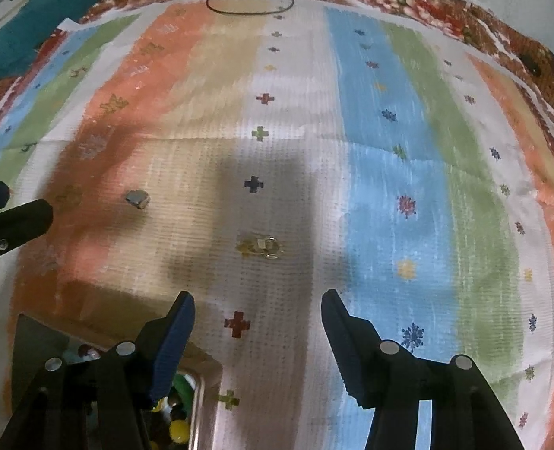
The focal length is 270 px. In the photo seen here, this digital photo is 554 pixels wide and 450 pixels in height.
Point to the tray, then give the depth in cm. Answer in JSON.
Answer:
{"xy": [201, 404], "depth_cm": 10.3}

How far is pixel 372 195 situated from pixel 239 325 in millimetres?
155

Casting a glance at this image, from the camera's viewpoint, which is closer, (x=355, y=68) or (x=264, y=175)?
(x=264, y=175)

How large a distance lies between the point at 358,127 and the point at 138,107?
0.249 metres

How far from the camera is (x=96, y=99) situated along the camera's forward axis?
26.5 centimetres

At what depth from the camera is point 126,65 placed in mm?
294

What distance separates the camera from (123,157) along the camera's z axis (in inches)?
9.14

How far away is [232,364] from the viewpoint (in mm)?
169

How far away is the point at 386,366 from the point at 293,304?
121 millimetres

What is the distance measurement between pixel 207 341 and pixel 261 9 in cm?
52.3

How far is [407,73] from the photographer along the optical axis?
0.317 m

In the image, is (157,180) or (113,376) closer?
(113,376)

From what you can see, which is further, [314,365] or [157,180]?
[157,180]

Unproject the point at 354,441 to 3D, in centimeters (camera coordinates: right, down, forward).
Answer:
(6.1, 16.0, 14.3)

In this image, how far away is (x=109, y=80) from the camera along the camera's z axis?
281 mm

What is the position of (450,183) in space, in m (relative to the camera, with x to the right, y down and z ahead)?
(0.187, -0.045, 0.239)

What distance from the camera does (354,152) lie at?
24.1 centimetres

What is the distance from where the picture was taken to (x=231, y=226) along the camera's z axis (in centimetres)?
21.0
